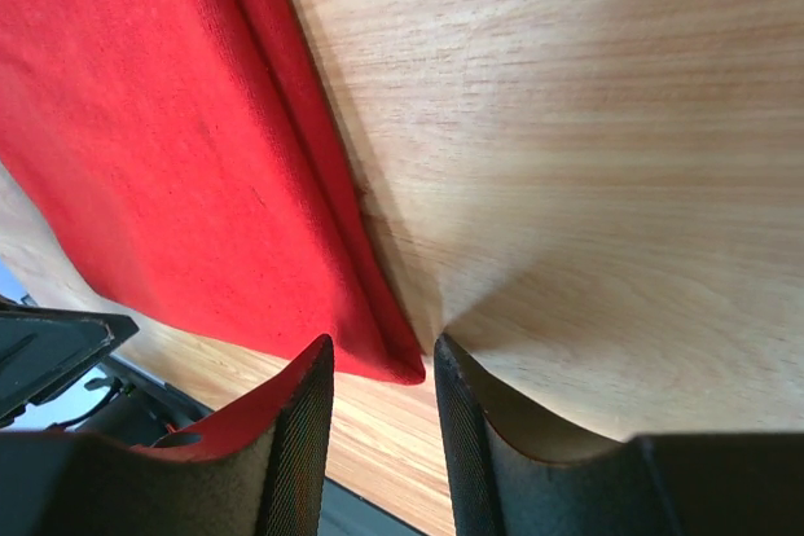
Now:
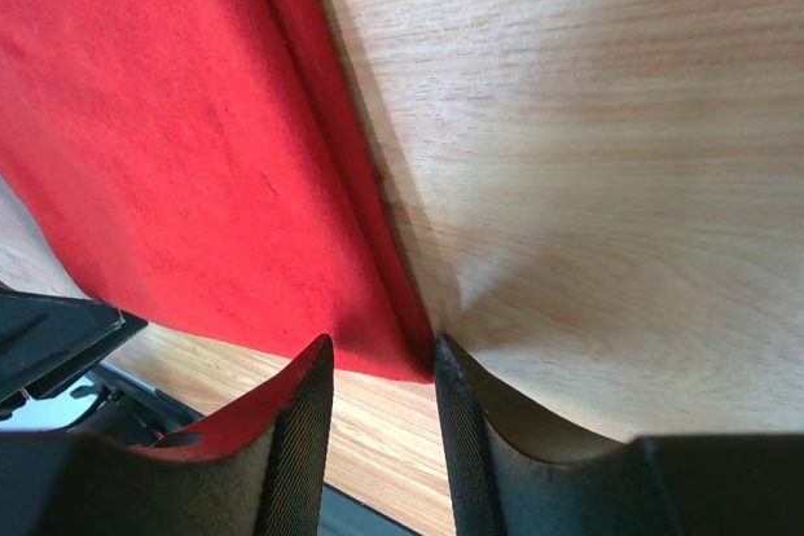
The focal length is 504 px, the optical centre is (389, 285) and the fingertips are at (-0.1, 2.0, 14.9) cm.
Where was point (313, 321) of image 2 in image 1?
[304, 325]
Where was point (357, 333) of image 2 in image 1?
[342, 337]
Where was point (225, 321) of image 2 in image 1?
[224, 322]
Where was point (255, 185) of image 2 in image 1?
[246, 197]
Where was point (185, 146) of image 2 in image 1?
[182, 160]
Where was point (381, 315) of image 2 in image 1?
[363, 321]
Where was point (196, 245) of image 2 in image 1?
[194, 250]
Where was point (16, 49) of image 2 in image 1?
[25, 66]
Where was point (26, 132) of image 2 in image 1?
[40, 141]
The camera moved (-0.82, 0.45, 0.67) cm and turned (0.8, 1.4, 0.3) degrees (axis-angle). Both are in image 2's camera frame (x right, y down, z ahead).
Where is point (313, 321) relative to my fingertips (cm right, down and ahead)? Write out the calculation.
Match in image 1: (304, 325)
Lens distortion: small
Corrected for the turn = (304, 325) rotated by (-0.8, -1.4, -0.3) degrees = (291, 333)
Disparity in x = 291 - 313 = -22 px
Pixels from centre = 291 - 389 = -98 px
Depth = (focal length · move right - pixels from centre · move ahead) / disparity = (504 · (-0.82) - (-98) · 0.67) / (-22) = (-413.28 - (-65.66)) / (-22) = -347.62 / (-22) = 15.8 cm
Right of the camera = (x - centre x) · depth / focal length = (313 - 389) · 15.8 / 504 = -2.4 cm
Down from the camera = (y - centre y) · depth / focal length = (321 - 285) · 15.8 / 504 = 1.1 cm
From the fingertips = (right, down, depth) - fingertips = (-2.4, 1.1, 15.8) - (-0.1, 2.0, 14.9) = (-2.3, -0.9, 0.9) cm
Would closing now pinch that exact spot? maybe
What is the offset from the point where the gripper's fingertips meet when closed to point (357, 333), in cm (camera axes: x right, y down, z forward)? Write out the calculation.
Match in image 1: (342, 337)
Lens distortion: small
Corrected for the turn = (342, 337) rotated by (-0.8, -1.4, -0.3) degrees = (330, 345)
Disparity in x = 330 - 357 = -27 px
Pixels from centre = 330 - 389 = -59 px
Depth = (focal length · move right - pixels from centre · move ahead) / disparity = (504 · (-0.82) - (-59) · 0.67) / (-27) = (-413.28 - (-39.53)) / (-27) = -373.75 / (-27) = 13.8 cm
Right of the camera = (x - centre x) · depth / focal length = (357 - 389) · 13.8 / 504 = -0.9 cm
Down from the camera = (y - centre y) · depth / focal length = (333 - 285) · 13.8 / 504 = 1.3 cm
From the fingertips = (right, down, depth) - fingertips = (-0.9, 1.3, 13.8) - (-0.1, 2.0, 14.9) = (-0.8, -0.7, -1.1) cm
Would closing now pinch that exact spot? maybe
